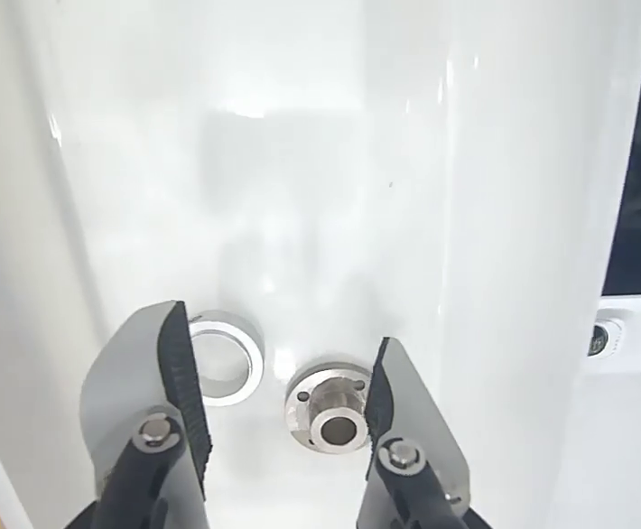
[request] i need the depth for point <155, 264>
Reply in plain English.
[reply] That's 206 mm.
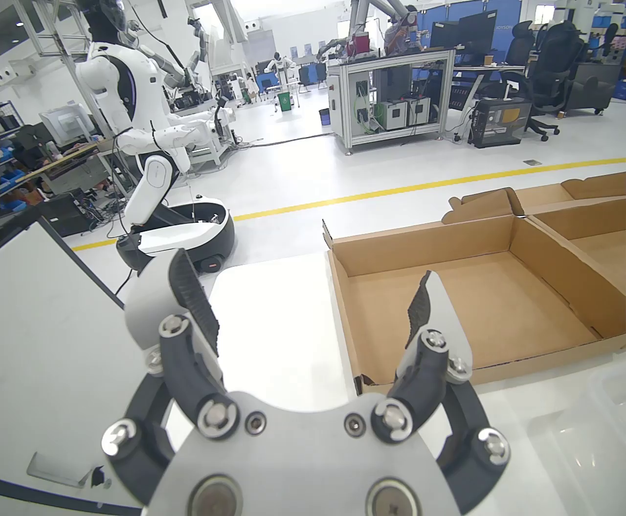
[request] i need the depth for the table at <273, 303>
Reply in plain English.
[reply] That's 411 mm.
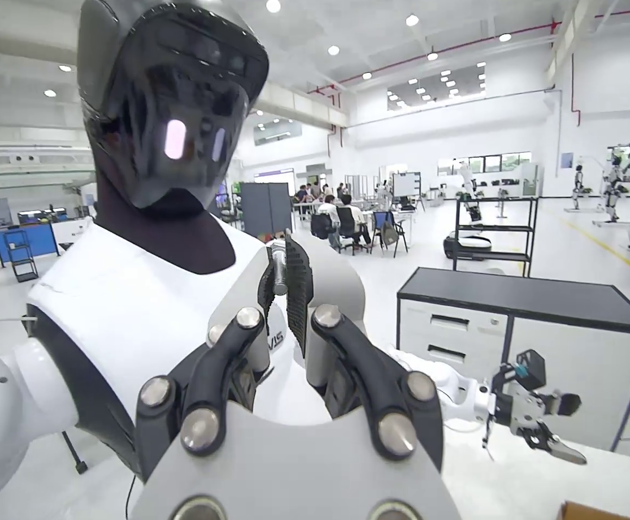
[request] i need the depth for point <257, 295>
Reply in plain English.
[reply] That's 101 mm.
